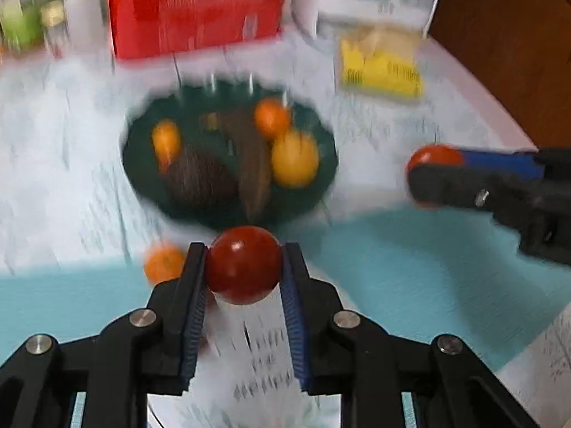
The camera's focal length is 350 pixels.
Question: If the avocado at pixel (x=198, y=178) must leave the photo by the nearest side, which way does it travel, left or right?
Answer: left

Question: Which way should the camera pan to push the avocado further from the centre of the view, right or left?
Answer: right

